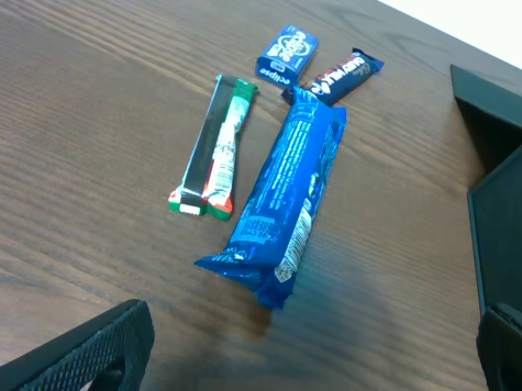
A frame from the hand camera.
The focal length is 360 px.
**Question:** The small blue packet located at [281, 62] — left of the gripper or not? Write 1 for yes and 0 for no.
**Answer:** 1

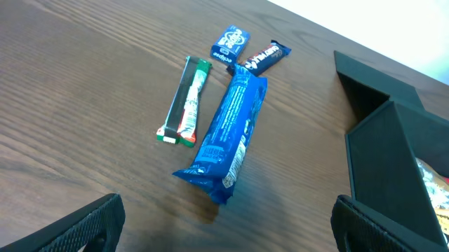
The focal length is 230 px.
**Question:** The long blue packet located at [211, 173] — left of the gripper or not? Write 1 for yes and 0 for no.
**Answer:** 1

